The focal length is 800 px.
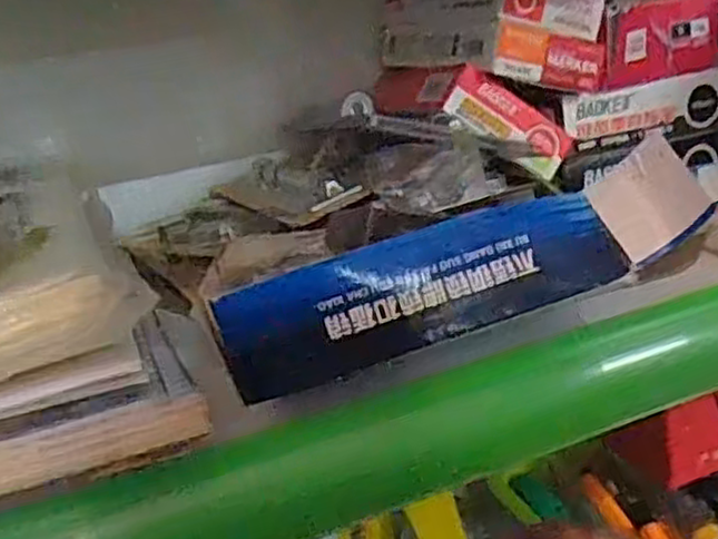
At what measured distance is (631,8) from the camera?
0.45 metres

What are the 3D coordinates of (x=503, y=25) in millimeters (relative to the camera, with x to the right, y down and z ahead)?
(77, -131, 425)

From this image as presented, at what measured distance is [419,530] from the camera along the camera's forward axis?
1.601 feet

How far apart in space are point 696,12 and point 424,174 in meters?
0.23

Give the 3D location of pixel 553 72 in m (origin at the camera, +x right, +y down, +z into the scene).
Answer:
(0.109, -0.110, 0.443)

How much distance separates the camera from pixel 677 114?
49.2 centimetres

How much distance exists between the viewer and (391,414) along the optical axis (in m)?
0.59

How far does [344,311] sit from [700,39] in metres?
0.33

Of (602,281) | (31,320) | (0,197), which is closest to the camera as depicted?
(31,320)

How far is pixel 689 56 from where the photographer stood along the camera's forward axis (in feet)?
1.59

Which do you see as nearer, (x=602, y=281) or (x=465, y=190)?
(x=602, y=281)

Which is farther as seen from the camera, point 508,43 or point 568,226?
point 508,43

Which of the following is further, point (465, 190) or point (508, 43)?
point (508, 43)

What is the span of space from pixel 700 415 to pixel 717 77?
0.762ft

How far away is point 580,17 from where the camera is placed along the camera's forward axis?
443mm

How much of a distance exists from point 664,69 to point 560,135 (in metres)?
0.08

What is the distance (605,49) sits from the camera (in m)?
0.46

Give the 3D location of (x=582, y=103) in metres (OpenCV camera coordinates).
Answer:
(0.133, -0.099, 0.468)

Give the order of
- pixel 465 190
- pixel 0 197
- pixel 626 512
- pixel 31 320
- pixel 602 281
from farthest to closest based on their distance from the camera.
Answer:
pixel 626 512, pixel 0 197, pixel 465 190, pixel 602 281, pixel 31 320

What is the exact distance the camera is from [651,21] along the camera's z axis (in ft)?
1.51

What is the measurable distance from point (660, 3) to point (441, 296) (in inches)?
10.95

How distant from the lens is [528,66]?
1.426ft

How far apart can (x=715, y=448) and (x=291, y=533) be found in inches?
12.07
